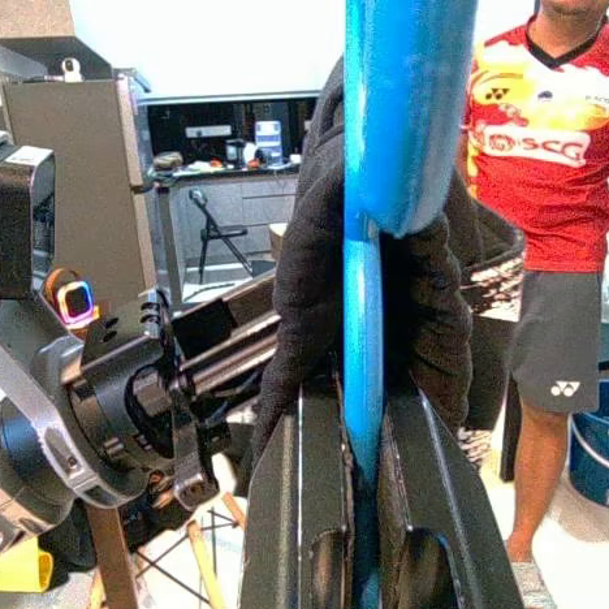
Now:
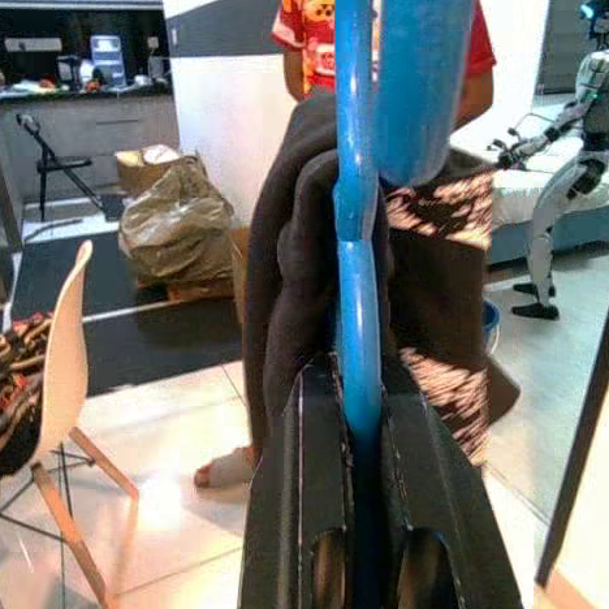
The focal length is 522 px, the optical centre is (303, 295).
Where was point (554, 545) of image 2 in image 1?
out of view
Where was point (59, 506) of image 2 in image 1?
[206, 565]
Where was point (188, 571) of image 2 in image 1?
out of view
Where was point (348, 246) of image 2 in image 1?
moved
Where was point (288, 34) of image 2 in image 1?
hidden
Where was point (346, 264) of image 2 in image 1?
moved
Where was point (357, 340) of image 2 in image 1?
moved
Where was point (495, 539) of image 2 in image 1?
on the gripper
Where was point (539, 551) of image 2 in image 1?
out of view
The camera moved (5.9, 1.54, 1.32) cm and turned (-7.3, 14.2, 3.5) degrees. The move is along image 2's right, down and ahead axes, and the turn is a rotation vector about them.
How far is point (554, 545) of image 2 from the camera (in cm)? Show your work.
Same point in image 1: out of view, so can't triangulate
Depth ≈ 102.4 cm
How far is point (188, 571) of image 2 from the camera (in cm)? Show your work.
Same point in image 1: out of view, so can't triangulate
Depth ≈ 116.6 cm
